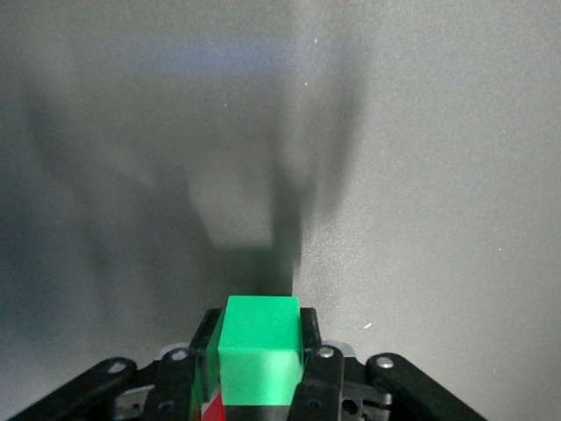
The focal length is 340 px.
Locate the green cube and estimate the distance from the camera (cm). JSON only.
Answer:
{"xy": [259, 360], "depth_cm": 13.2}

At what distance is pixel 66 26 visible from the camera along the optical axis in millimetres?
128

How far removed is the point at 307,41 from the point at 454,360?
19.9 centimetres

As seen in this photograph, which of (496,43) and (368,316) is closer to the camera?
(496,43)

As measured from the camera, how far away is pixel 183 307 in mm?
187

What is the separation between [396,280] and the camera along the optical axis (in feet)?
0.592

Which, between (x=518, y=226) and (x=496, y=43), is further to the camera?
(x=518, y=226)

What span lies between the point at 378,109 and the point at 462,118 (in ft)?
0.121

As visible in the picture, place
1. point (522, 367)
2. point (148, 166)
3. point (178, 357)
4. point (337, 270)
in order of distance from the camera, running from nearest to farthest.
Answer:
point (178, 357) → point (148, 166) → point (337, 270) → point (522, 367)

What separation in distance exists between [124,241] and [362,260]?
0.395ft

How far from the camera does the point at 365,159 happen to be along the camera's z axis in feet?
0.496

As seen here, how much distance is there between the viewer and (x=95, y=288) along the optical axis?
18.1 centimetres

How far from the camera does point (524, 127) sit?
0.145 metres

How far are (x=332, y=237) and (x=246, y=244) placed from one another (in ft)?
0.141

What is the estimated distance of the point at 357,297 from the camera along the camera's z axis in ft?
0.608

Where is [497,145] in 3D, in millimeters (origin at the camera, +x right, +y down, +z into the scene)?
(95, -31, 149)

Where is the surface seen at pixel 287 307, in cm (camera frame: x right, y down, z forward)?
(0.2, 4.1, 14.9)

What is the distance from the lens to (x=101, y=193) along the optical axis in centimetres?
15.7
